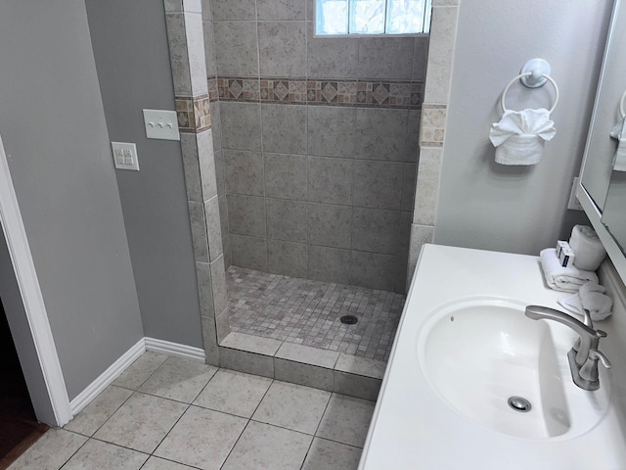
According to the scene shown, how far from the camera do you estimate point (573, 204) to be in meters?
1.64

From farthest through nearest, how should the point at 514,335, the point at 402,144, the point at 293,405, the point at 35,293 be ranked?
the point at 402,144, the point at 293,405, the point at 35,293, the point at 514,335

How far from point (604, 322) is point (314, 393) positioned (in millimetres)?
1299

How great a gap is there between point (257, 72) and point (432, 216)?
1455mm

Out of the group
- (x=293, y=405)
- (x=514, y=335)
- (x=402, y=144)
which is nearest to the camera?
(x=514, y=335)

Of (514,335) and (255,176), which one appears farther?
(255,176)

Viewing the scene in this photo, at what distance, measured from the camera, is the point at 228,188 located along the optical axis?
303 centimetres

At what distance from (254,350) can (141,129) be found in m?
1.14

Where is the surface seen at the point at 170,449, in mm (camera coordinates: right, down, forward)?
(-578, 871, 1899)

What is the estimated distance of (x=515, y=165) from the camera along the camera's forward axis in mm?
1653

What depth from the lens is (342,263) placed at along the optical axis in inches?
118

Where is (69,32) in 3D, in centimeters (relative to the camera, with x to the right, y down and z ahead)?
(-94, -78, 182)

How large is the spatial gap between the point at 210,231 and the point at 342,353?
2.82ft

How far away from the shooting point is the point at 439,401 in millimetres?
1030

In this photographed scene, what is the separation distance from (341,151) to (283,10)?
817 mm

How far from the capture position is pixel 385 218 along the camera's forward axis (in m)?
2.77

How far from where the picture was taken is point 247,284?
3.02 metres

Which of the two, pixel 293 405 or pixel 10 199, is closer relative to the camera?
pixel 10 199

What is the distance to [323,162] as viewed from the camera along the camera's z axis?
2770 millimetres

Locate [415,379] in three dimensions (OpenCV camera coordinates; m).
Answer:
(0.24, 0.34, 1.09)

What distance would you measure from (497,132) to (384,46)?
1088 millimetres

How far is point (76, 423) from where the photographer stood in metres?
2.03

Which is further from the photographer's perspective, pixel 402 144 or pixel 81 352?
pixel 402 144
